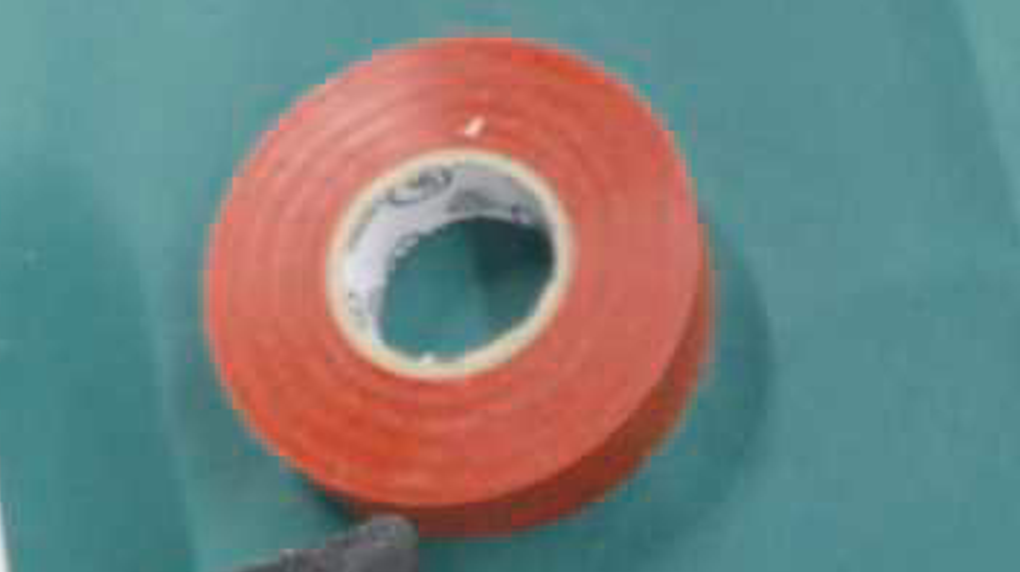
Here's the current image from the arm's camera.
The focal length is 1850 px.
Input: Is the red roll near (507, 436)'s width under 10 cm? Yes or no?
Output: Yes.
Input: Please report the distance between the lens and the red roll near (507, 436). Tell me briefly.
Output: Approximately 26.0 cm.
